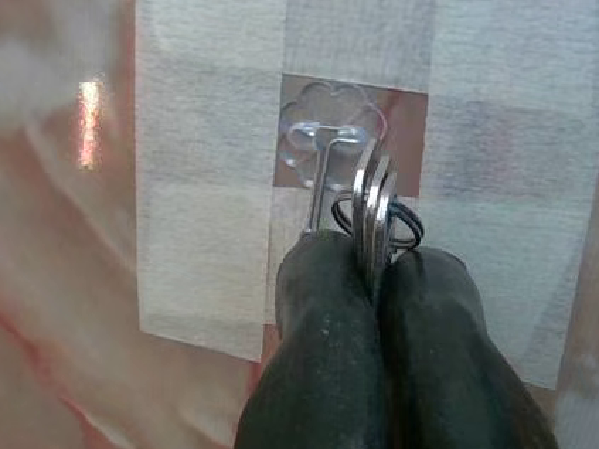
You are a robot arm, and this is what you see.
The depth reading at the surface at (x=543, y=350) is 12.3 cm.
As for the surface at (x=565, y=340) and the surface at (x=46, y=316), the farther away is the surface at (x=46, y=316).
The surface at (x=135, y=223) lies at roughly 14.4 cm from the camera.
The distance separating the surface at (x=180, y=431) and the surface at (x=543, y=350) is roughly 10.0 cm.
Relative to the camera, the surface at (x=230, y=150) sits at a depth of 13.1 cm.
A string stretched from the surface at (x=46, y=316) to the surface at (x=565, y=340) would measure 13.5 cm.
